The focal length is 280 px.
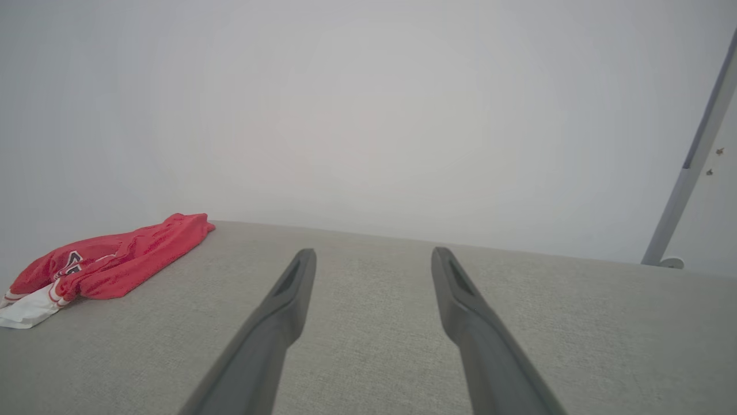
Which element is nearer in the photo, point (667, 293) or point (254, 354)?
point (254, 354)

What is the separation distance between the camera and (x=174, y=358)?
28.8 centimetres

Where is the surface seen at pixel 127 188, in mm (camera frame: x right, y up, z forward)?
(-765, 56, 886)

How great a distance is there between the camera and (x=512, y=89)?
1.555 ft

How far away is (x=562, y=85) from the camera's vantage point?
17.72 inches

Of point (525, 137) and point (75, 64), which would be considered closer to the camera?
point (525, 137)

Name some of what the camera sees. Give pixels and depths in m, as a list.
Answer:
- garment (114, 259): 0.408 m

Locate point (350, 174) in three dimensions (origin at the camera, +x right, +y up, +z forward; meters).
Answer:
(-0.038, 0.071, 0.634)

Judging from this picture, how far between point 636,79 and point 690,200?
27.9cm

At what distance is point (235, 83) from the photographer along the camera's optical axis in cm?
62.6

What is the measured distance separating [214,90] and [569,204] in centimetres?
78.6

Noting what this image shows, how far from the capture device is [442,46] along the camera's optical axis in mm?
476

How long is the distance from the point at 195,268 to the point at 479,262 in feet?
1.374

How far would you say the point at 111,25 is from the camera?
65.4 centimetres

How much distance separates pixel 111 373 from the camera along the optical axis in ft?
0.921

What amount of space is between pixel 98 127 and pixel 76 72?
153 millimetres

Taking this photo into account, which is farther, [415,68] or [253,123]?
[253,123]

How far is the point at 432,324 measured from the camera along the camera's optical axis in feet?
0.982
